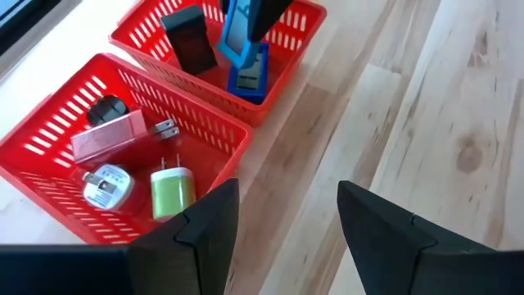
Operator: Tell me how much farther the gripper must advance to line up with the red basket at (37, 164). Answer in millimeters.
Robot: about 90 mm
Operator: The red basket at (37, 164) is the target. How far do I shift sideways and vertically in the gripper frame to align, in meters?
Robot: 0.186 m left, 0.025 m down
